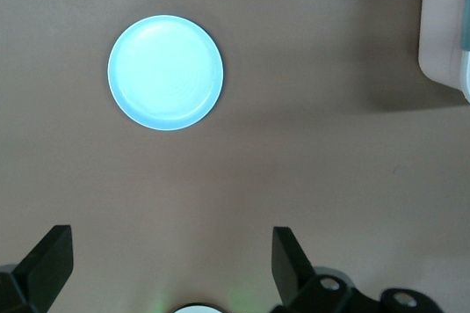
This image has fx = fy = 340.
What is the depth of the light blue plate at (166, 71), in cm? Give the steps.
True span ≈ 18.5 cm
Edge pixels: (165, 15), (165, 129)
Span in the image = 129 - 15 = 114 px
Distance = focal length · true span / span in the image = 340 · 18.5 / 114 = 55.2 cm
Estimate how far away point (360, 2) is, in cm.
53.0
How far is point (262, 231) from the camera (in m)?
0.641
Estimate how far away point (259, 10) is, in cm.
53.7
